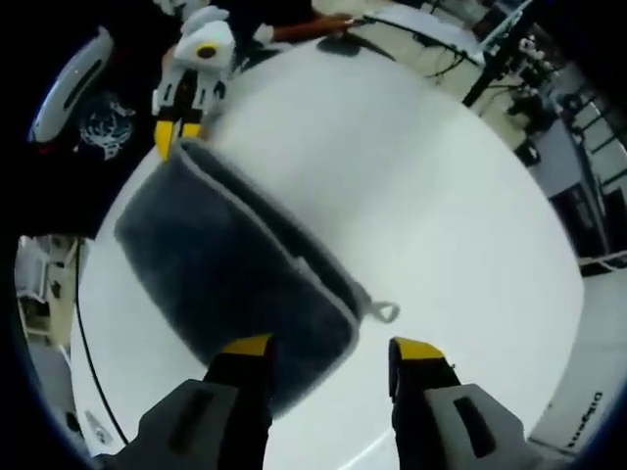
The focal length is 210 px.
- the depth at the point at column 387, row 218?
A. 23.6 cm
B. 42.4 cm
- A
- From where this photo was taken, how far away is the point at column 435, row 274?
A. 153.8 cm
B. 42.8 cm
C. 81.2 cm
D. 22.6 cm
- D
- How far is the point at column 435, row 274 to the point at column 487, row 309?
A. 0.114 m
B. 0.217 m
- A
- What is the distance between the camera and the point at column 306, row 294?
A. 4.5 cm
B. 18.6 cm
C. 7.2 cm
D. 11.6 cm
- B
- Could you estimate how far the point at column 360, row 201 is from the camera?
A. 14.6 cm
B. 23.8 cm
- B
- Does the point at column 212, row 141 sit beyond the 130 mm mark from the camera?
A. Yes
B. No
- A
